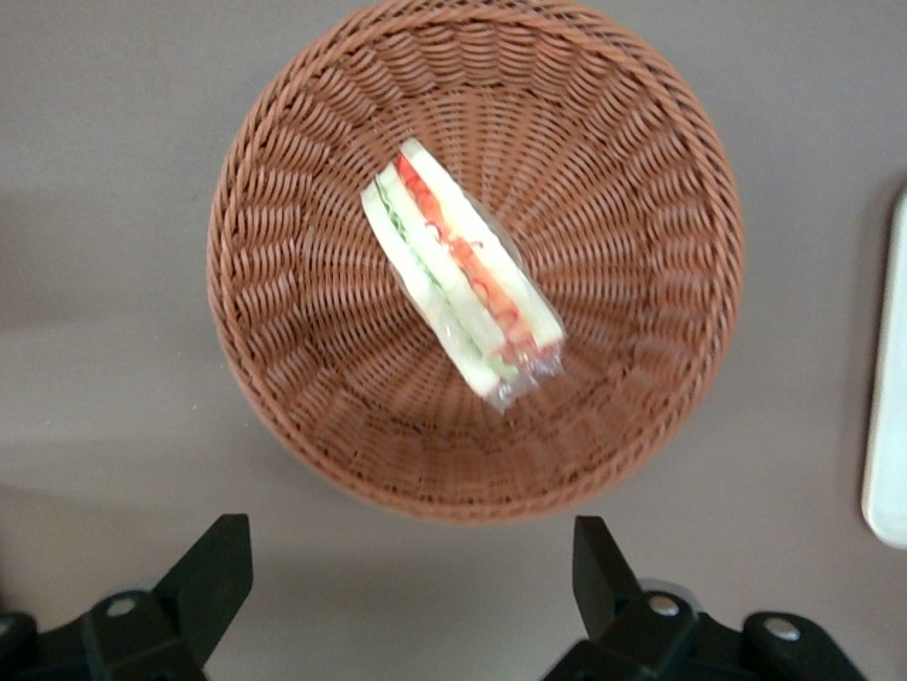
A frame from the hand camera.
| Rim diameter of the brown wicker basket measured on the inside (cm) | 27 |
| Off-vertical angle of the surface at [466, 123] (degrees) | 87 |
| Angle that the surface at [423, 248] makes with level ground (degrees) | 44 |
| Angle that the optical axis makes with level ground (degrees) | 76 |
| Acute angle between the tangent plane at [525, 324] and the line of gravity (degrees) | 62 |
